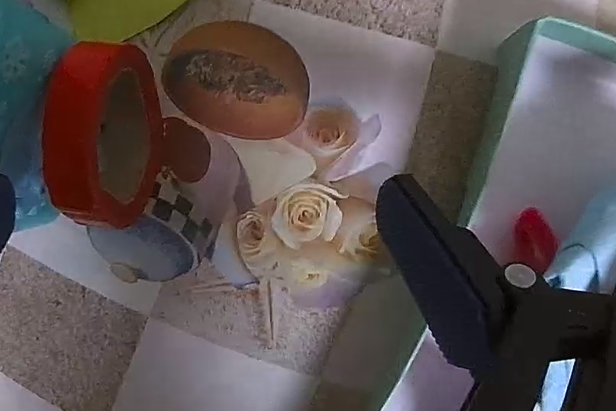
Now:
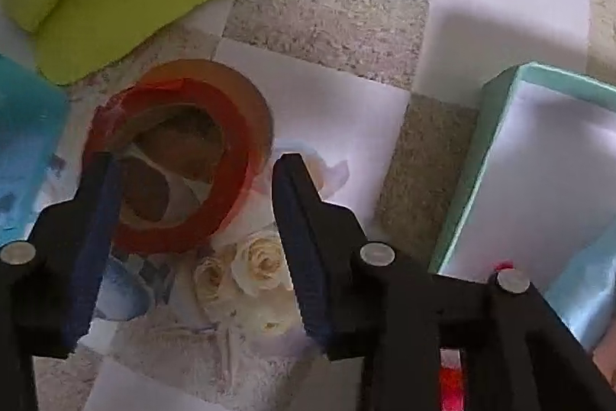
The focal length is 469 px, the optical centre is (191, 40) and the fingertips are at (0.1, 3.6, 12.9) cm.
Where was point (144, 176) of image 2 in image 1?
[184, 135]
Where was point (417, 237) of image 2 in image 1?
[445, 187]
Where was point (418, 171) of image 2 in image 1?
[444, 123]
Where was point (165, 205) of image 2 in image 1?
[206, 162]
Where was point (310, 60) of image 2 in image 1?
[341, 20]
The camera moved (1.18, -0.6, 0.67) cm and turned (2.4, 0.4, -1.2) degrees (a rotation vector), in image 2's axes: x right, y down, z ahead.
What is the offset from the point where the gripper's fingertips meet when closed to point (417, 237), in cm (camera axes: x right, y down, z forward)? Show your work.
Same point in image 1: (445, 187)
Lens distortion: too large to triangulate
Estimated depth ≈ 12.5 cm
Right of the camera ≈ 7.1 cm
Down from the camera ≈ 6.1 cm
From the fingertips = (right, down, depth) - fingertips = (7.1, 6.1, 12.5) - (0.1, 3.6, 12.9) = (7.0, 2.5, -0.4) cm
If I closed now, would that point be between the fingertips? no
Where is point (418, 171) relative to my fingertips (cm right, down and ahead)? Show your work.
Same point in image 1: (444, 123)
Lens distortion: too large to triangulate
Estimated depth ≈ 13.1 cm
Right of the camera ≈ 7.1 cm
Down from the camera ≈ 4.1 cm
From the fingertips = (right, down, depth) - fingertips = (7.1, 4.1, 13.1) - (0.1, 3.6, 12.9) = (7.0, 0.5, 0.2) cm
If I closed now, would that point be between the fingertips? no
